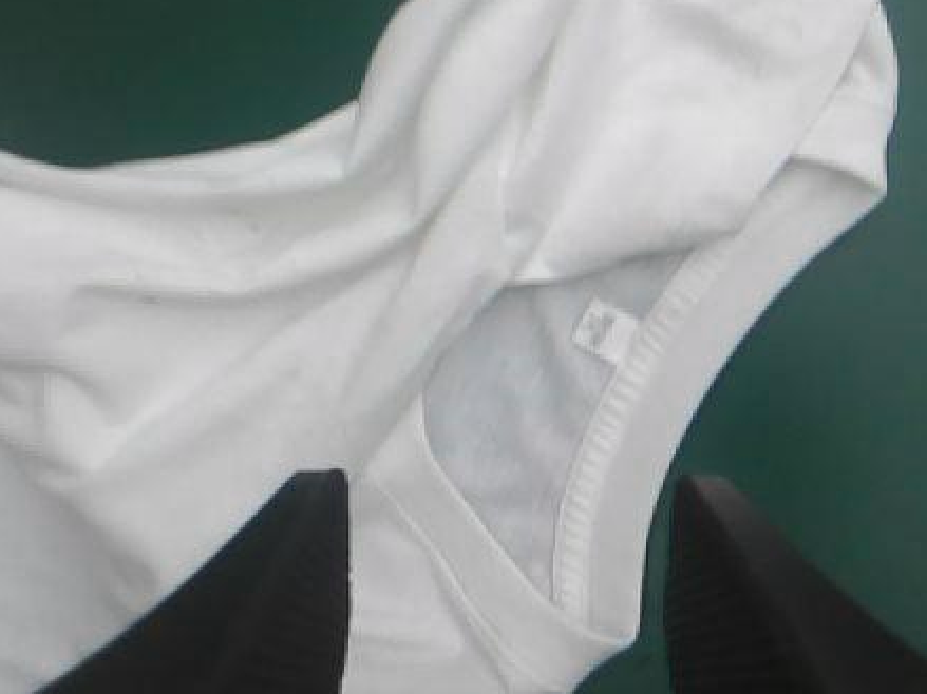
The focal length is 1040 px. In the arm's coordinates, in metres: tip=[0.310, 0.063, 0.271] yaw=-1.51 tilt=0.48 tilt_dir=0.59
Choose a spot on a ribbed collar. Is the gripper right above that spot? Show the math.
Ribbed collar: pixel (636, 437)
Going straight down, the gripper lands at: (662, 418)
Error right in the image ~ -0.007 m
Error up in the image ~ -0.006 m
Image right, in the arm's axes = (cos(yaw), sin(yaw)) = (cos(-1.51), sin(-1.51)) = (0.061, -0.998)
Image up, in the arm's axes = (-sin(yaw), cos(yaw)) = (0.998, 0.061)
Move = error right * image right + error up * image up = -0.007 * (0.061, -0.998) + (-0.006) * (0.998, 0.061) = (-0.006, 0.007) m
Target = tip + move = (0.310, 0.063) + (-0.006, 0.007) = (0.304, 0.070) m
Distance to move = sqrt((-0.006)**2 + 0.007**2) = 0.009 m
Lined up (within 0.02 m)? 0.009 < 0.02, so yes
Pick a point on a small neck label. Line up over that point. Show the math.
Small neck label: pixel (604, 325)
Going straight down, the gripper lands at: (662, 418)
Error right in the image ~ -0.016 m
Error up in the image ~ 0.026 m
Image right, in the arm's axes = (cos(yaw), sin(yaw)) = (cos(-1.51), sin(-1.51)) = (0.061, -0.998)
Image up, in the arm's axes = (-sin(yaw), cos(yaw)) = (0.998, 0.061)
Move = error right * image right + error up * image up = -0.016 * (0.061, -0.998) + 0.026 * (0.998, 0.061) = (0.025, 0.018) m
Target = tip + move = (0.310, 0.063) + (0.025, 0.018) = (0.335, 0.081) m
Distance to move = sqrt(0.025**2 + 0.018**2) = 0.031 m
Lined up before moving (within 0.02 m)? 0.031 >= 0.02, so no
